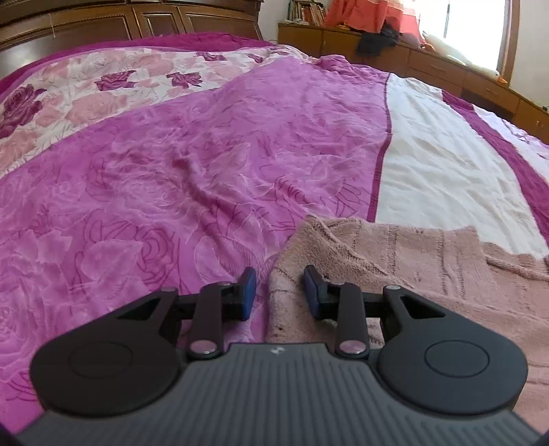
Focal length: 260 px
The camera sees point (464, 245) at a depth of 19 cm.
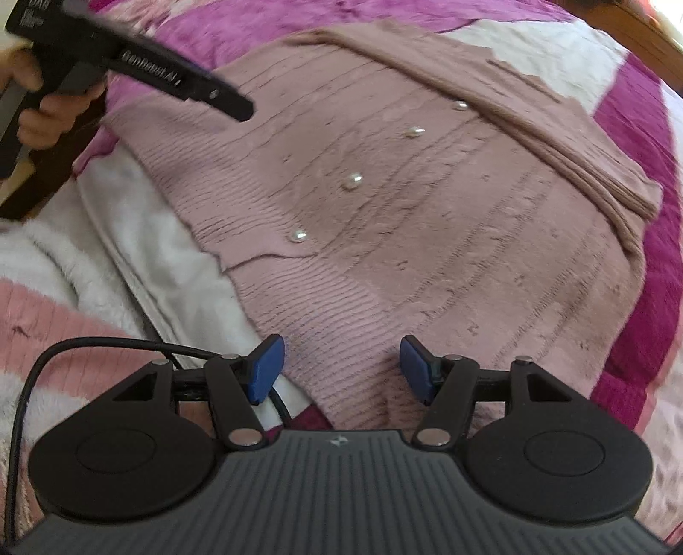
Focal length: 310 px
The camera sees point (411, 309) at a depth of 20 cm.
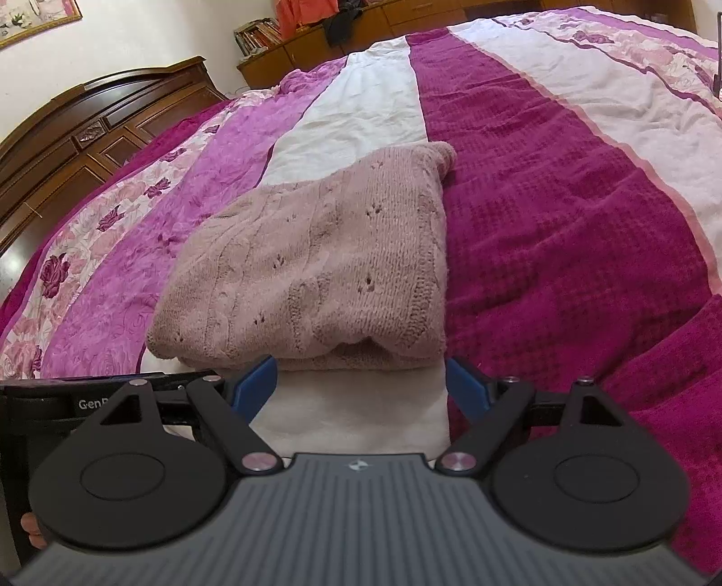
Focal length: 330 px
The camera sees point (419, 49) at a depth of 90 cm.
